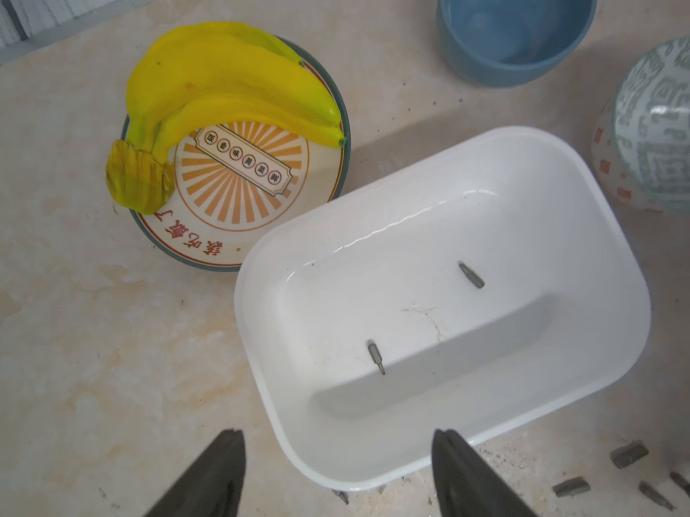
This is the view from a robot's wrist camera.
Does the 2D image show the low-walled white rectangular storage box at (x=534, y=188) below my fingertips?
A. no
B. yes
A. no

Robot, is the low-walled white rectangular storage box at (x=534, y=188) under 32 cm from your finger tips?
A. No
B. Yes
B. Yes

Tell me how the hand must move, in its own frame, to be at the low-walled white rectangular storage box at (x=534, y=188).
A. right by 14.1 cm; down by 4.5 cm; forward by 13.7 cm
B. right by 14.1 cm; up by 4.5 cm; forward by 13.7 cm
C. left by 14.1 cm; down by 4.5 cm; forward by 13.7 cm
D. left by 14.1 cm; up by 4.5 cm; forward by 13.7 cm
B. right by 14.1 cm; up by 4.5 cm; forward by 13.7 cm

